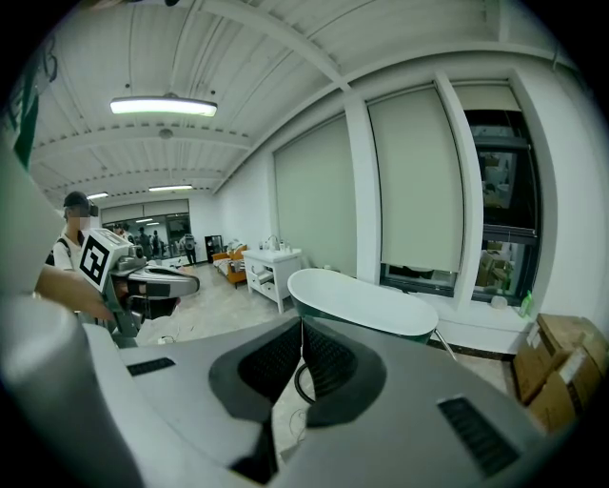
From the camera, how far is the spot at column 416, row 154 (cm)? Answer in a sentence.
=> The distance from the camera to the spot at column 416, row 154 is 99.7 centimeters.
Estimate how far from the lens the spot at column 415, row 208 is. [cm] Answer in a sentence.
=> Along the camera's viewing axis, the spot at column 415, row 208 is 111.4 centimeters out.
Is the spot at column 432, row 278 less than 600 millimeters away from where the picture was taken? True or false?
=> false
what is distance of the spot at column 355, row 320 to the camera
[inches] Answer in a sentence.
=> The estimated depth of the spot at column 355, row 320 from the camera is 32.7 inches.
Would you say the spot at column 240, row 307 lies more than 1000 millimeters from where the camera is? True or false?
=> true
